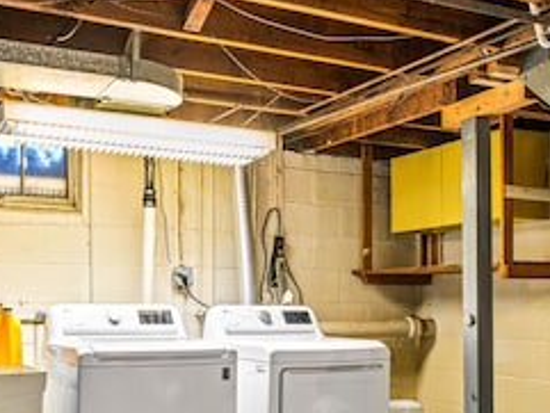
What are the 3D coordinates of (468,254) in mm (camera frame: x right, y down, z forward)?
(936, 245, 3632)

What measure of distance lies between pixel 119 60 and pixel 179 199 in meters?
1.52

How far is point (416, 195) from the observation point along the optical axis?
4911mm

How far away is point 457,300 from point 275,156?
1.57 metres

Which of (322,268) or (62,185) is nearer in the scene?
(62,185)

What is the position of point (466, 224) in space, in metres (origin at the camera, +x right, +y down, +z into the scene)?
(0.93, 0.10, 3.67)

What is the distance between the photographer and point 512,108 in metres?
3.59

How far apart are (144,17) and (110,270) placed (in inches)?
65.4

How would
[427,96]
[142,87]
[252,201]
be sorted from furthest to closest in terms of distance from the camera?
[252,201] → [427,96] → [142,87]

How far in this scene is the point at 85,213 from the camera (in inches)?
166

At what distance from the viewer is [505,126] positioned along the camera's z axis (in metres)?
3.95

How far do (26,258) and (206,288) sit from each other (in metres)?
1.11

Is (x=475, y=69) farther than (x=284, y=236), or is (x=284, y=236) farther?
(x=284, y=236)

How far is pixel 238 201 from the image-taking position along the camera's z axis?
4686mm

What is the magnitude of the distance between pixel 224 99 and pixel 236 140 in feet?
1.91

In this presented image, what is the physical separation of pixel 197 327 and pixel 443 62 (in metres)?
2.09

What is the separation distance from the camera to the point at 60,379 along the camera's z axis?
10.7 ft

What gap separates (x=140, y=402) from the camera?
3.09 meters

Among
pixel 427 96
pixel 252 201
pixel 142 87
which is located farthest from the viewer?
pixel 252 201

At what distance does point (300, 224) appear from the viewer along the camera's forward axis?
5.00 metres

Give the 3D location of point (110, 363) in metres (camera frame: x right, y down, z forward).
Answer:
(-0.70, 0.67, 3.05)

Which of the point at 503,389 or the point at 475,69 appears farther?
the point at 503,389

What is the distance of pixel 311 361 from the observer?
11.5 ft
